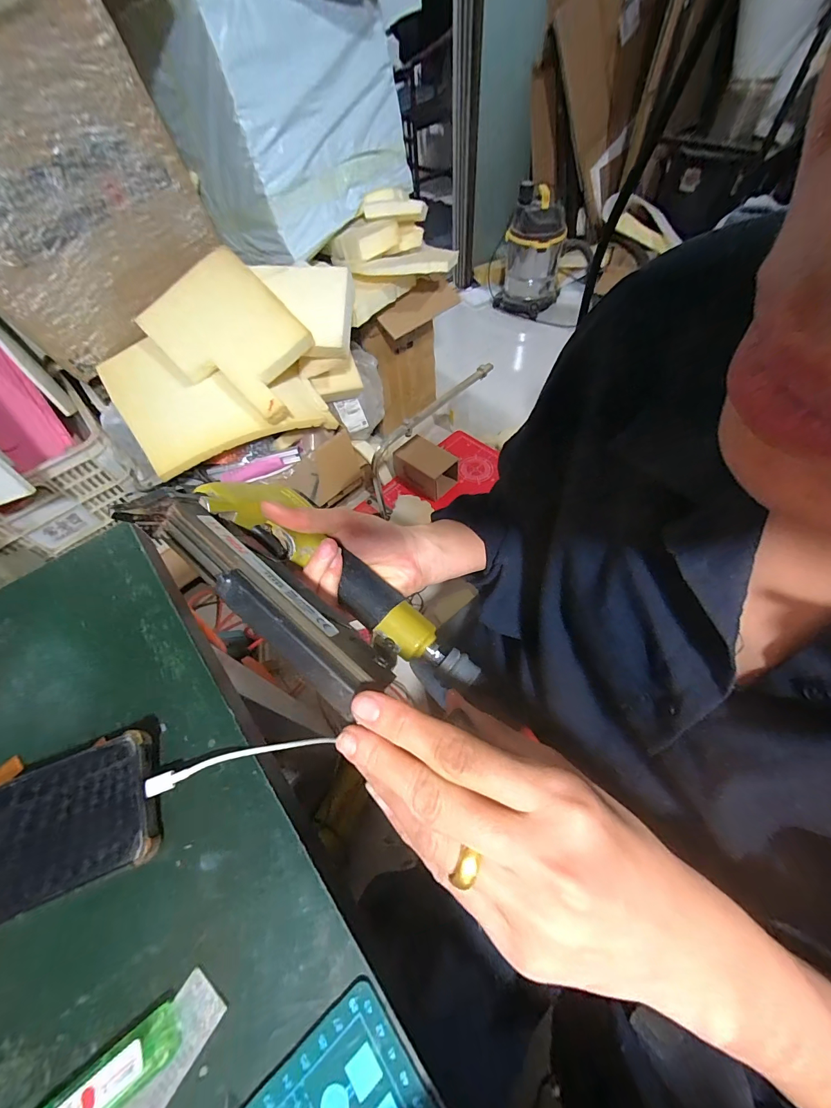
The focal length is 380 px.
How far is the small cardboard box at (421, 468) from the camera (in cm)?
125.5
